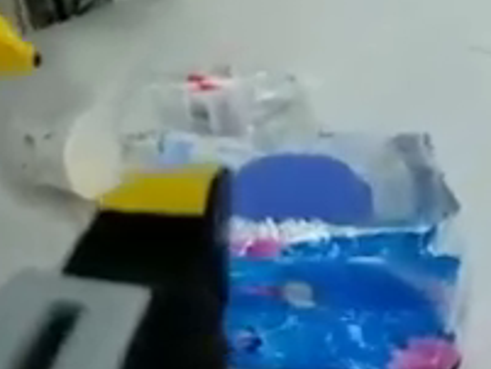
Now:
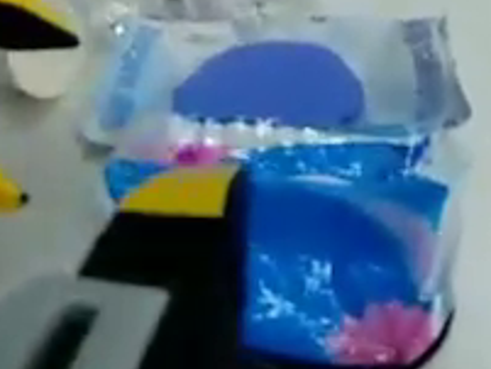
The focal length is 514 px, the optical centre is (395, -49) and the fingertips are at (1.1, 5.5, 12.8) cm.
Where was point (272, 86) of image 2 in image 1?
[295, 190]
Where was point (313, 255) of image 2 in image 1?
[356, 308]
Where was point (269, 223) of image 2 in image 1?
[327, 291]
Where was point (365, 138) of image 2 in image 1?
[386, 229]
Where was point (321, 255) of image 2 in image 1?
[362, 308]
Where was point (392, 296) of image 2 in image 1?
[422, 332]
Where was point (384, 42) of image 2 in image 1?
[382, 153]
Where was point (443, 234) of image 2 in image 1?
[459, 289]
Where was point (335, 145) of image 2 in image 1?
[365, 235]
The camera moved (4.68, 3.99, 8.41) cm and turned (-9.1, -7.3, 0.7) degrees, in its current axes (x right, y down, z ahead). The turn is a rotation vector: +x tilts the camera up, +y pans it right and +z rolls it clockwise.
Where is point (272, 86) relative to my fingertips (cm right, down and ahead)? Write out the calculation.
Match in image 1: (295, 190)
Lens distortion: large, but it has little effect on this depth
Without the rotation = (295, 190) rotated by (9.1, 7.3, -0.7) degrees = (368, 95)
Shift in x = 368 − 272 = 96 px
Pixels from centre = 368 − 395 = -27 px
Depth = (focal length × move right − pixels from centre × move ahead) ÷ shift = (514 × 4.68 − (-27) × 8.41) ÷ 96 = (2405.52 − (-227.07)) ÷ 96 = 2632.59 ÷ 96 = 27.4 cm
Right of the camera ≈ -6.9 cm
Down from the camera ≈ 7.6 cm
Offset = (right, down, depth) − fingertips = (-6.9, 7.6, 27.4) − (1.1, 5.5, 12.8) = (-8.0, 2.1, 14.6) cm
Between the fingers? no
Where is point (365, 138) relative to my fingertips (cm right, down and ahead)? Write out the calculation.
Match in image 1: (386, 229)
Lens distortion: large, but it has little effect on this depth
Without the rotation = (386, 229) rotated by (9.1, 7.3, -0.7) degrees = (453, 132)
Shift in x = 453 − 365 = 88 px
Pixels from centre = 453 − 395 = 58 px
Depth = (focal length × move right − pixels from centre × move ahead) ÷ shift = (514 × 4.68 − 58 × 8.41) ÷ 88 = (2405.52 − 487.78) ÷ 88 = 1917.74 ÷ 88 = 21.8 cm
Right of the camera ≈ -1.3 cm
Down from the camera ≈ 8.3 cm
Offset = (right, down, depth) − fingertips = (-1.3, 8.3, 21.8) − (1.1, 5.5, 12.8) = (-2.4, 2.8, 9.0) cm
Between the fingers? no
